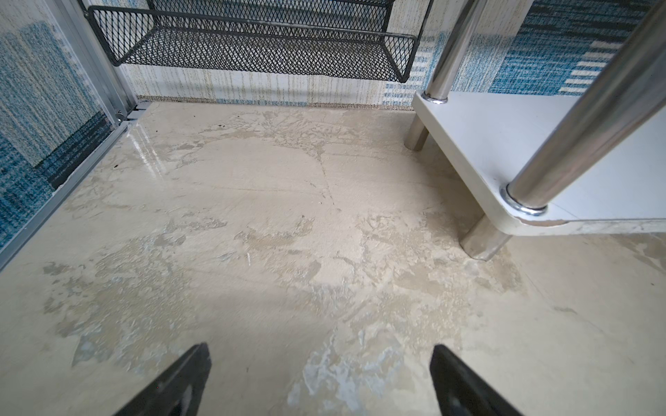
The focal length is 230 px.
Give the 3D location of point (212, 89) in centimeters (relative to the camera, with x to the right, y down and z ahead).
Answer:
(-17.7, -17.1, 38.4)

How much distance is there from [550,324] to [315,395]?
0.608 ft

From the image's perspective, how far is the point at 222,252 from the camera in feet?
0.659

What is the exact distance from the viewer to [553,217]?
160 mm

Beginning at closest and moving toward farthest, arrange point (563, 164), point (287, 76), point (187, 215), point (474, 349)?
1. point (563, 164)
2. point (474, 349)
3. point (187, 215)
4. point (287, 76)

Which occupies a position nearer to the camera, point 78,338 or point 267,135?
point 78,338

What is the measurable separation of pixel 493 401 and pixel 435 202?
16.2 cm

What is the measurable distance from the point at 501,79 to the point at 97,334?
61.5 centimetres

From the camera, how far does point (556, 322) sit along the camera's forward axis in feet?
0.592

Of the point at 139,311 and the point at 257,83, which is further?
the point at 257,83

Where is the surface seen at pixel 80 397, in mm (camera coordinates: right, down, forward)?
(-137, 107, 134)

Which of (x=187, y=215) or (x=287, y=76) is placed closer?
(x=187, y=215)

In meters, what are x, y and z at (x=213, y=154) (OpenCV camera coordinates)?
(-0.131, -0.053, 0.287)

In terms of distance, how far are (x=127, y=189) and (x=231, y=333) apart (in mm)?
187

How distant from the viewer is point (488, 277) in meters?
0.201

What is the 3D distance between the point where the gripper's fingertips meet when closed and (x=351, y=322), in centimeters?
8.6

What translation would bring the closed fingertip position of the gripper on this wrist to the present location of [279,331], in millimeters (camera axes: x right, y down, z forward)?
(-28, 35, 69)

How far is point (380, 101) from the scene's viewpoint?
0.424 metres

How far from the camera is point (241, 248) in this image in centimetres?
20.4

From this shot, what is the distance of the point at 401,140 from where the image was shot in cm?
33.4

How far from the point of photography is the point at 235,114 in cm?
35.3

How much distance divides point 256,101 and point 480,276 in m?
0.386

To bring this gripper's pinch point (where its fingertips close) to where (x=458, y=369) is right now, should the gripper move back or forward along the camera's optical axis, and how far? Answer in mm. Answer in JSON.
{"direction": "back", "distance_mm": 18}

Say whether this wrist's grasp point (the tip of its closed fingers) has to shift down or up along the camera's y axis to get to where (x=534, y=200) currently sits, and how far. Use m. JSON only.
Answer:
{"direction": "up", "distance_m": 0.051}

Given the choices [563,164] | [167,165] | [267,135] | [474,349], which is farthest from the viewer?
[267,135]

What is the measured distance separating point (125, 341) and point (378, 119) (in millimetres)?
376

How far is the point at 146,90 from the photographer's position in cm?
37.1
